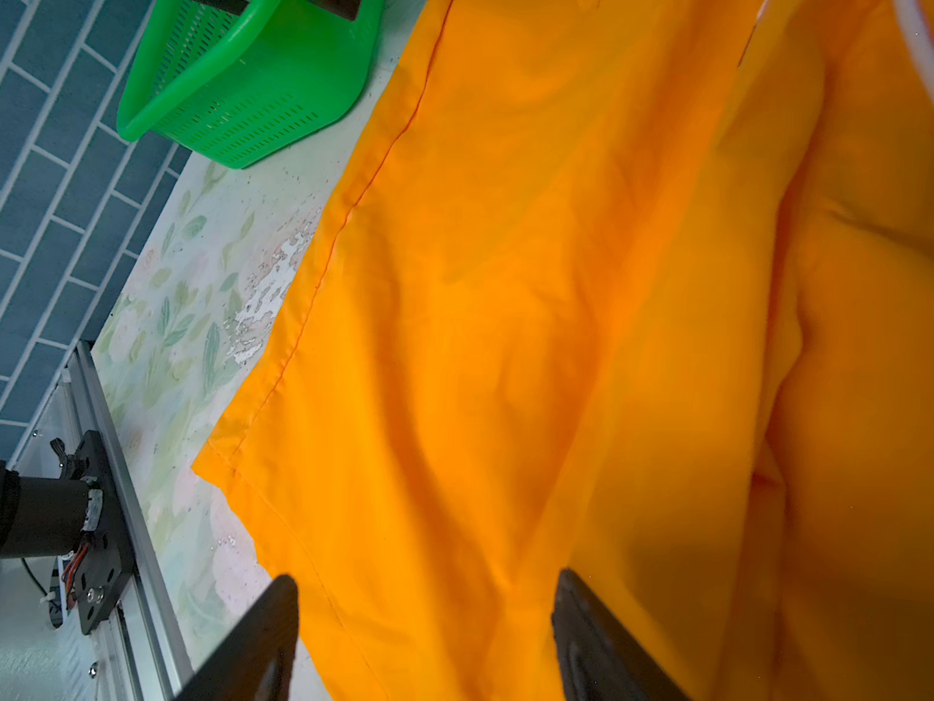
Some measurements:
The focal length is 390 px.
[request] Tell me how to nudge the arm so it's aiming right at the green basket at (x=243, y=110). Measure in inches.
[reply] left 5.3 inches, then up 4.5 inches
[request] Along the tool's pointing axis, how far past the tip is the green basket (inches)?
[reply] around 12.0 inches
